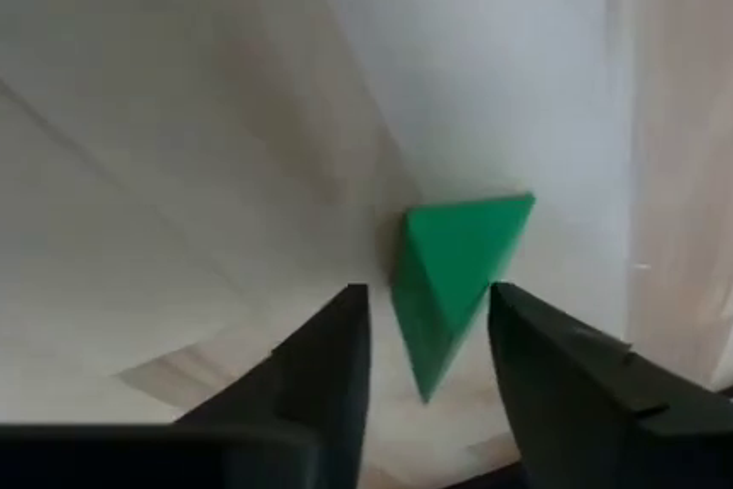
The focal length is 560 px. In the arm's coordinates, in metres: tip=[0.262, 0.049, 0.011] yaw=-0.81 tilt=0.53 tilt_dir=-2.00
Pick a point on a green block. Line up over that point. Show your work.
Green block: pixel (452, 283)
Spot straight below the gripper: (434, 287)
Error right in the picture: about 0.004 m
Error up in the picture: about -0.001 m
Picture right, in the arm's axes = (cos(yaw), sin(yaw)) = (cos(-0.81), sin(-0.81)) = (0.689, -0.724)
Picture up, in the arm's axes = (-sin(yaw), cos(yaw)) = (0.724, 0.689)
Move = error right * picture right + error up * picture up = 0.004 * (0.689, -0.724) + (-0.001) * (0.724, 0.689) = (0.002, -0.004) m
Goal = tip + move = (0.262, 0.049) + (0.002, -0.004) = (0.264, 0.045) m
Length of the move = sqrt(0.002^2 + (-0.004)^2) = 0.004 m
Already lined up (within 0.02 m)? 0.004 < 0.02, so yes
